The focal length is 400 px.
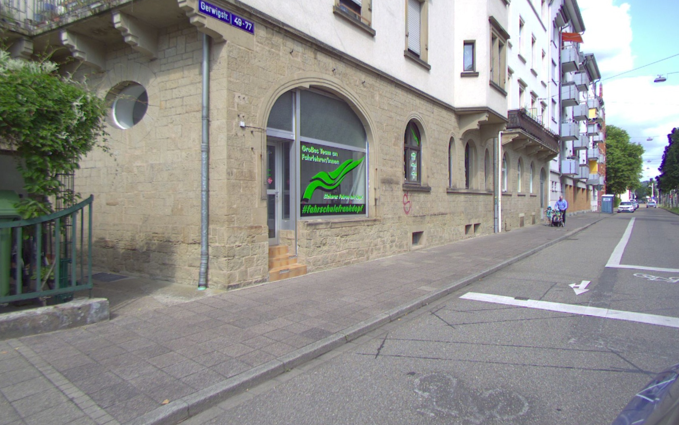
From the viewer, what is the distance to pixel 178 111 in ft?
22.4

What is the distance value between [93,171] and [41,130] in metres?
4.16

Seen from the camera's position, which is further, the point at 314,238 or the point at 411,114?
the point at 411,114

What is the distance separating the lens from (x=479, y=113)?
14.1m

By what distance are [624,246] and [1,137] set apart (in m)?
16.1

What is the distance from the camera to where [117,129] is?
24.9 ft

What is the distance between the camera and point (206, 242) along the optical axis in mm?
6471

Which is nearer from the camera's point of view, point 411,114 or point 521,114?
point 411,114

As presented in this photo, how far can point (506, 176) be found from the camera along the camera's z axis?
2040cm

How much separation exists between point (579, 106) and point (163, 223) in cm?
4116

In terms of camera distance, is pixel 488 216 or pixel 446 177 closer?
pixel 446 177

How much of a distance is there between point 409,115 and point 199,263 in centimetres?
724

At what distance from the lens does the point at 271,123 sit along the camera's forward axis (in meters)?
7.44

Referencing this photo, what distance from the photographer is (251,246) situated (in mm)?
6737

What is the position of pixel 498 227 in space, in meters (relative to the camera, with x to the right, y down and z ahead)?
(7.00, 0.62, 17.89)

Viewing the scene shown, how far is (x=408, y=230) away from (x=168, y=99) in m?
7.02

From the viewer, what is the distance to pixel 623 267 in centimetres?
924

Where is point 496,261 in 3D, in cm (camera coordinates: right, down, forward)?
(384, 114, 998)

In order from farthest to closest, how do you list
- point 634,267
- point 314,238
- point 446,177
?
point 446,177
point 634,267
point 314,238

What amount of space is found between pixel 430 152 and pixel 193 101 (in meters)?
7.87

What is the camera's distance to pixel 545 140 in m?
22.5

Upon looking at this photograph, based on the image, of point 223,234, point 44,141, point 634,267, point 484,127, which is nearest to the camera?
point 44,141

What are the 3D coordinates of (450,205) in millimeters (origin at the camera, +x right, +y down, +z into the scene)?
(3797, -224, 13836)
